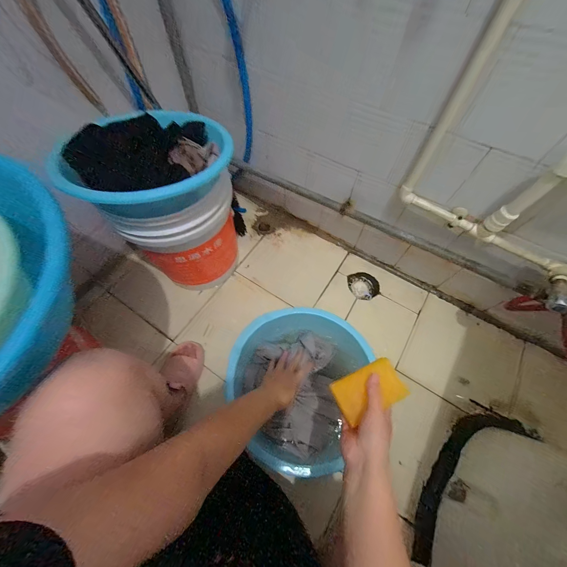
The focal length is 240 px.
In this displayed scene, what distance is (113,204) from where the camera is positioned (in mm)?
409

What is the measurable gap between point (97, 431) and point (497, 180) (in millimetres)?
804

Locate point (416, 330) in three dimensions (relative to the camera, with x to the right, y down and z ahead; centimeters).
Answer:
(42.1, 15.0, 76.8)

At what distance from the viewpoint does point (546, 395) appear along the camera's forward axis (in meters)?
0.630

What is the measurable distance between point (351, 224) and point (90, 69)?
76.7 centimetres

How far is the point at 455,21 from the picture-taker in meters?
0.380

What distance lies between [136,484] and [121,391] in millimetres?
115

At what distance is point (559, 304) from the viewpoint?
465mm

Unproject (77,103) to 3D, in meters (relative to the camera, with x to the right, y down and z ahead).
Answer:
(-0.485, -0.424, 0.573)

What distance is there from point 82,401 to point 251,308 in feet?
1.767

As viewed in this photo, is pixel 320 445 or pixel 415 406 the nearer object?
pixel 320 445

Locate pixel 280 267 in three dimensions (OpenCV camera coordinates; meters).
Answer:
(-0.012, -0.056, 0.864)

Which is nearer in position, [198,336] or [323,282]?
[198,336]

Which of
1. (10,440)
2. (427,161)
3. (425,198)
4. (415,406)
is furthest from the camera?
(415,406)

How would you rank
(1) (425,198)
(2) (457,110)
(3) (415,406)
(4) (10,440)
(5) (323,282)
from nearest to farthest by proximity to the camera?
1. (4) (10,440)
2. (2) (457,110)
3. (1) (425,198)
4. (3) (415,406)
5. (5) (323,282)

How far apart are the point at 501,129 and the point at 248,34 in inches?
21.87

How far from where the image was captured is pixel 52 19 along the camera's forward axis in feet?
1.511

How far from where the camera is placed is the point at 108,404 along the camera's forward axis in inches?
12.87

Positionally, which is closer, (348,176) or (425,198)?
(425,198)

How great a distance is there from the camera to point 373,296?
33.11 inches

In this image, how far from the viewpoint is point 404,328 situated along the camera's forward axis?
776 millimetres

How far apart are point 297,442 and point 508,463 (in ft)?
1.588

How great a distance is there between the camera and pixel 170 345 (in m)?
0.740
